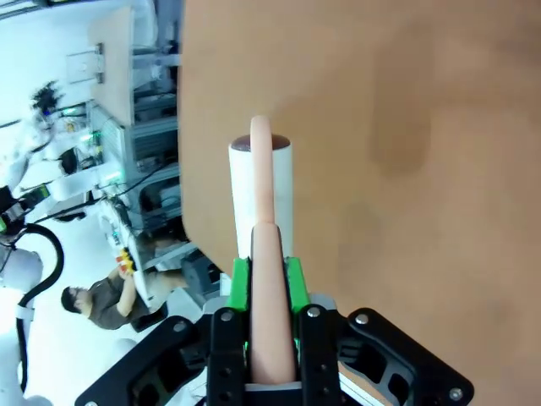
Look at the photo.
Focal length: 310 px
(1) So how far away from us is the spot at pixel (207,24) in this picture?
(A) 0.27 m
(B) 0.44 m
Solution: B
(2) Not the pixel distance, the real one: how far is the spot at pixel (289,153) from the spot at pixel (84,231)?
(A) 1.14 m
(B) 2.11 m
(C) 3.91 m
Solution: C
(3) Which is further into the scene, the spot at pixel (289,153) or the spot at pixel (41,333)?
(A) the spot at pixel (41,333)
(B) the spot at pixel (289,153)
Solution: A
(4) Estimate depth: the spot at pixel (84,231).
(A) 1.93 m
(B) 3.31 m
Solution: B
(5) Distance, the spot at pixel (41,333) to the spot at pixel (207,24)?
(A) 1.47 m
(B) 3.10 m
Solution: B
